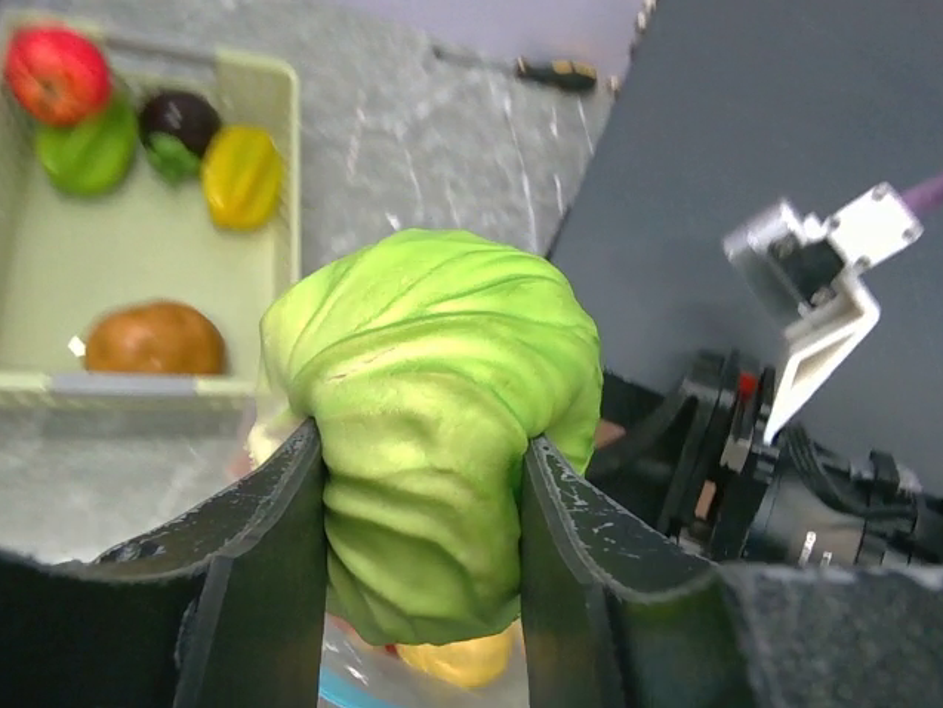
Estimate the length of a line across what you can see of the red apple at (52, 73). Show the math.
True size ≈ 6.4 cm
Endpoints: (16, 95), (96, 47)
Apparent size = √((96 − 16)² + (95 − 47)²) = 93 px
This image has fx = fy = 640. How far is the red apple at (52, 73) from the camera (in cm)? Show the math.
Depth = focal length × true size ÷ apparent size = 640 × 6.4 ÷ 93 = 44.0 cm
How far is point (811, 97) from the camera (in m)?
0.370
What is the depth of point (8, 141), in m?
0.456
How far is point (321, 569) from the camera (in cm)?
12.2
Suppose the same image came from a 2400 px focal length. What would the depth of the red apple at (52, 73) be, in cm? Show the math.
Depth = focal length × true size ÷ apparent size = 2400 × 6.4 ÷ 93 = 165.2 cm
